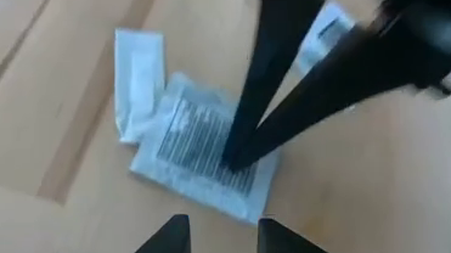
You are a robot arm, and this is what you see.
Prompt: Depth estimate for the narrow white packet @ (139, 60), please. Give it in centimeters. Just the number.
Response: 17.8

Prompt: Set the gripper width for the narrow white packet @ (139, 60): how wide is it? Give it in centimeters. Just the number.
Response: 2.2

